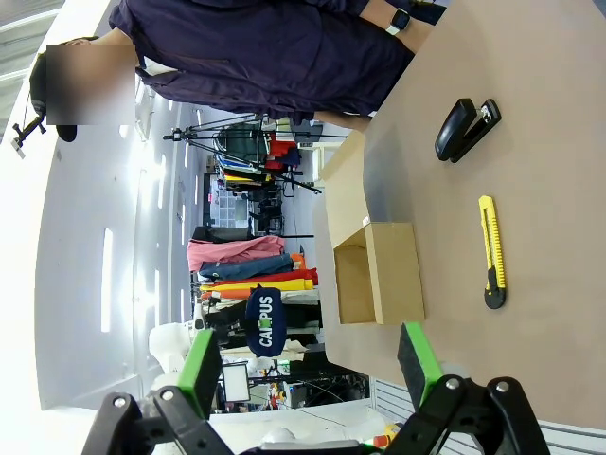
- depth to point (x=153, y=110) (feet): 16.9
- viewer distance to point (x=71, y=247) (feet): 8.2
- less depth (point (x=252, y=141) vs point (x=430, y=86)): point (x=430, y=86)
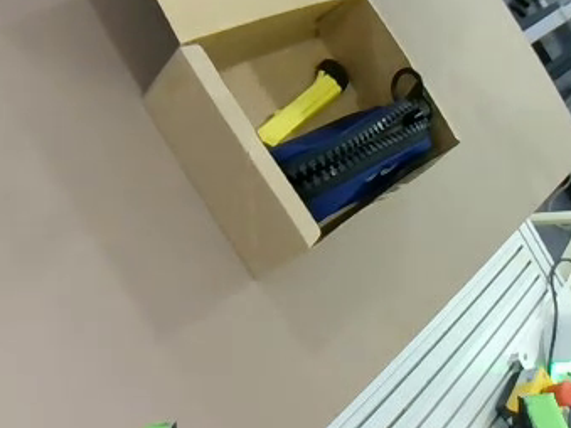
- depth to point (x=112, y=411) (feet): 1.3
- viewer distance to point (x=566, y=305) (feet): 3.2
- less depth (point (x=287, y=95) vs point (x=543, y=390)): point (x=287, y=95)
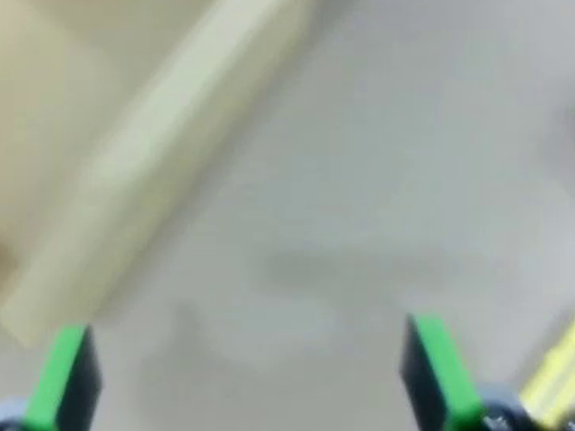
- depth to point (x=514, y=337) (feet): 0.9
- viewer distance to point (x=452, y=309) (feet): 0.9
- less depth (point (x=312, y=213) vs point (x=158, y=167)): point (x=158, y=167)
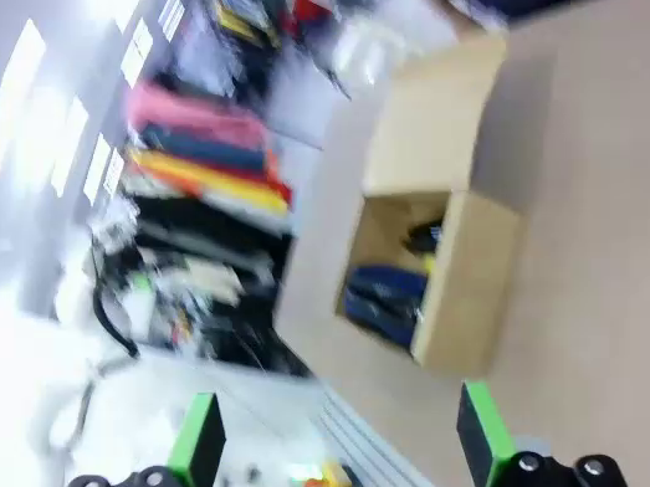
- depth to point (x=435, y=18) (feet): 8.6
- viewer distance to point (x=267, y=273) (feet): 7.0
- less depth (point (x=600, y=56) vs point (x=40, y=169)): point (x=600, y=56)
